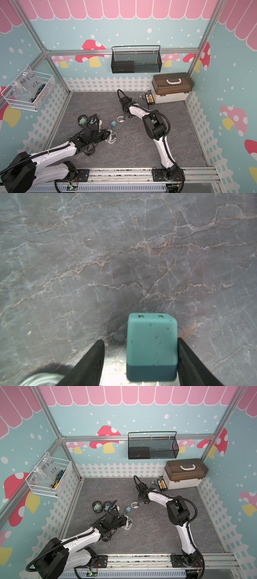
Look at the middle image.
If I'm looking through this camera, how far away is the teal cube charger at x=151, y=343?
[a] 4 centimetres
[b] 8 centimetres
[b] 8 centimetres
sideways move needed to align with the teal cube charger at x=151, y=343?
1 centimetre right.
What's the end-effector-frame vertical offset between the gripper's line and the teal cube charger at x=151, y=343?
2 centimetres up.
